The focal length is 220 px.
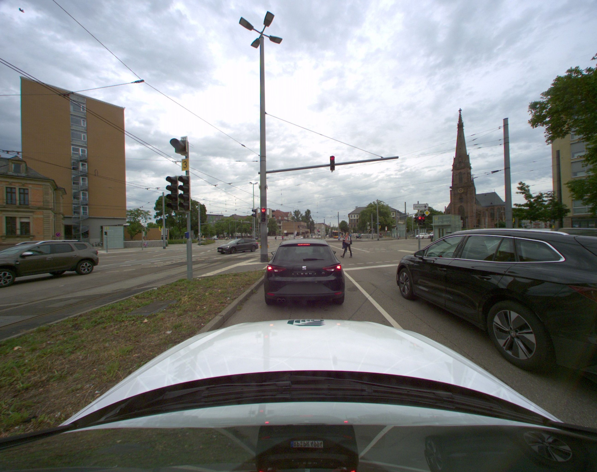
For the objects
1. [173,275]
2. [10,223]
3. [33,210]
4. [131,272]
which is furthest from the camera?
[10,223]

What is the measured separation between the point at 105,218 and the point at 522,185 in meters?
82.5

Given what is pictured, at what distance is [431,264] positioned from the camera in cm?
420

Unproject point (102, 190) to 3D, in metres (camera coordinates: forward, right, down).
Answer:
(58.89, -52.73, -11.48)

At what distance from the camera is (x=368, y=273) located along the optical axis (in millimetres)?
8992

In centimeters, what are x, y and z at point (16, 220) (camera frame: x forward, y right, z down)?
(3601, -4609, -222)

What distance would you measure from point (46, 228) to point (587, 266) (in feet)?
170

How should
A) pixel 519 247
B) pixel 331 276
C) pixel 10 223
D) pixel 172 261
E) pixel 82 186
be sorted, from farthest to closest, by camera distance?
1. pixel 82 186
2. pixel 10 223
3. pixel 172 261
4. pixel 331 276
5. pixel 519 247

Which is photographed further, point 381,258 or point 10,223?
point 10,223

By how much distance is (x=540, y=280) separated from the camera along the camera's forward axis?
7.89 ft

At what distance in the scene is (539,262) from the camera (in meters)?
2.49

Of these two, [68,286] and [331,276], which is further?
[68,286]

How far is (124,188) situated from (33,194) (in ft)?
104

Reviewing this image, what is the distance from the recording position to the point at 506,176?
57.5 feet

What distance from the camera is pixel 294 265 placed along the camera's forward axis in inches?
173

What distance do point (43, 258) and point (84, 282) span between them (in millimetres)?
2944

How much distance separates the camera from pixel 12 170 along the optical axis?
31.5 metres

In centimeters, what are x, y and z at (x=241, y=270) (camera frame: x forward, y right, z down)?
(1000, -276, 158)

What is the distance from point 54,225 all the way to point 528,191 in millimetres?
66236

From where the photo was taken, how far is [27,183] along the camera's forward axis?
106 ft

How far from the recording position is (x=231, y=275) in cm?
828

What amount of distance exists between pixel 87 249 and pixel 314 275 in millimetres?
12717

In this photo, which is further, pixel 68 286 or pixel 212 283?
pixel 68 286
